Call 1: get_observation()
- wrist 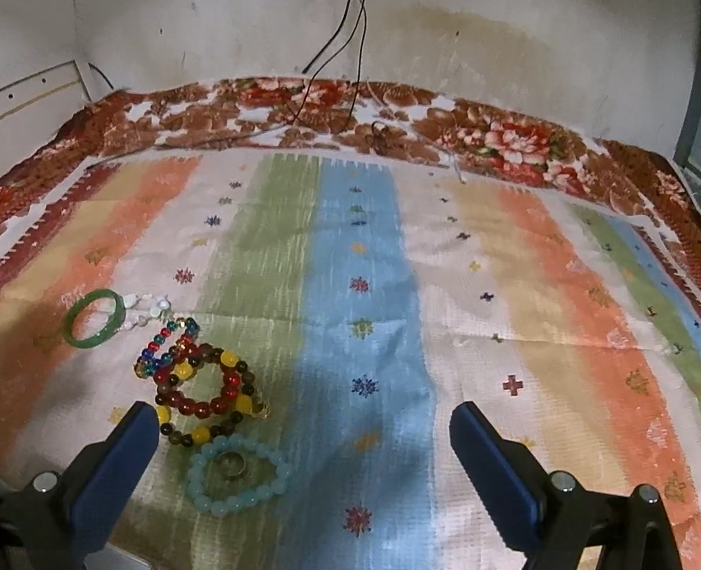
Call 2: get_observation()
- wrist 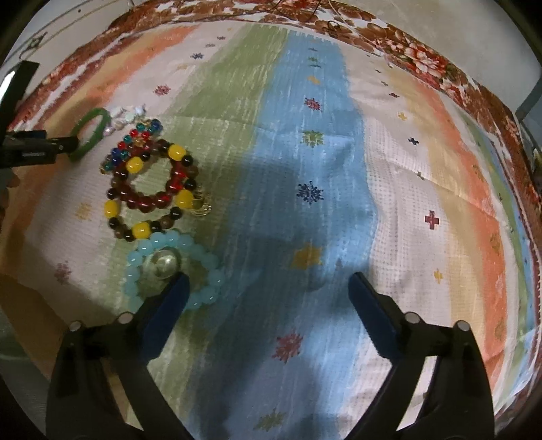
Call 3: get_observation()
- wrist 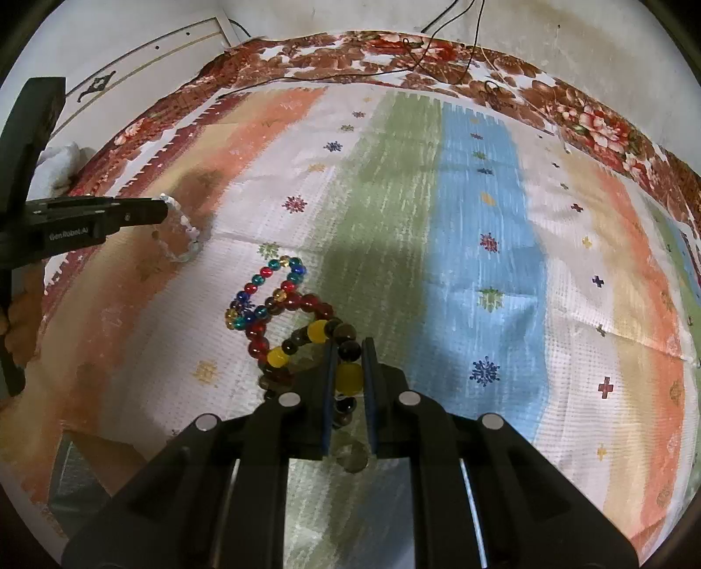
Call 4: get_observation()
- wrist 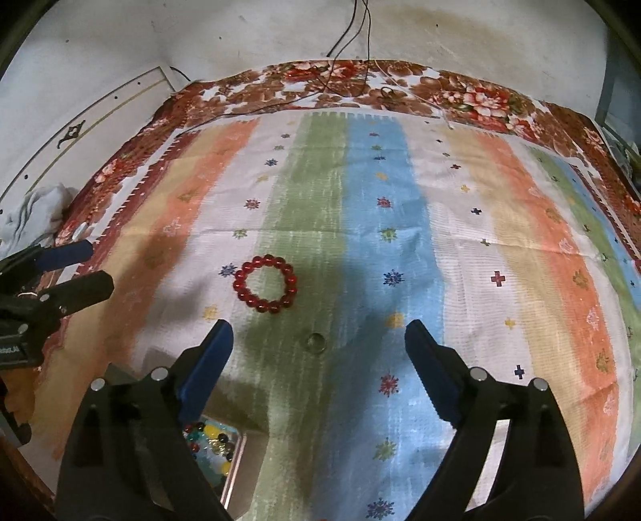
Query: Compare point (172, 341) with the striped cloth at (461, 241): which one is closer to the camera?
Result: point (172, 341)
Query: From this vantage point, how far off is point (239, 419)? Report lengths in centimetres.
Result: 17.9 cm
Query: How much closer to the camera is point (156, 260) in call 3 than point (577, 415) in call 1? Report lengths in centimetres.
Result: 4.3 cm
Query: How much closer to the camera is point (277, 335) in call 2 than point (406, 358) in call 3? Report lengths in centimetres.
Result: 6.4 cm
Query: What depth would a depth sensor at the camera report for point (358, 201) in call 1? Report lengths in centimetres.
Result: 52.1 cm
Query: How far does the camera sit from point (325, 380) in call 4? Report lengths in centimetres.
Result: 20.1 cm
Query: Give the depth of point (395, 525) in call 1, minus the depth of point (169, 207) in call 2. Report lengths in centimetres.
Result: 4.8 cm
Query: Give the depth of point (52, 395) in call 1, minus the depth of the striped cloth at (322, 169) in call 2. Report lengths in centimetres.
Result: 4.3 cm
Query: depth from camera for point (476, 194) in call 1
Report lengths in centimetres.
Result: 59.6 cm
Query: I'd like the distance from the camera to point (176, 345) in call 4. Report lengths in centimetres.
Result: 22.0 cm
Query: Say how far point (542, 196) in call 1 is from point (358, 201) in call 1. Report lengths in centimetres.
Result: 41.7 cm
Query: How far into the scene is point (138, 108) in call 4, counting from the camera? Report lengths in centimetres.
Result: 67.8 cm
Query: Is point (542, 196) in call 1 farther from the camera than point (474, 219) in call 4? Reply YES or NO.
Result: YES
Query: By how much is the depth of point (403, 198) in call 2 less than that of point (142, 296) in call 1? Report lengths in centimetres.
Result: 15.3 cm
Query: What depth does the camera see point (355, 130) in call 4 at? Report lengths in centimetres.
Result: 47.9 cm
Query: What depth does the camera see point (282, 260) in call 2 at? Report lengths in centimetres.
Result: 13.7 cm
